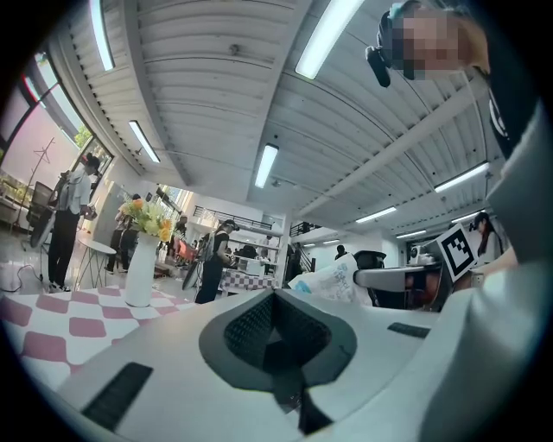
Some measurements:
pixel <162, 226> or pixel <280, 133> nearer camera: Pixel <162, 226>
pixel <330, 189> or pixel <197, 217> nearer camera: Pixel <330, 189>
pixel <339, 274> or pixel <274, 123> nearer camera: Pixel <339, 274>
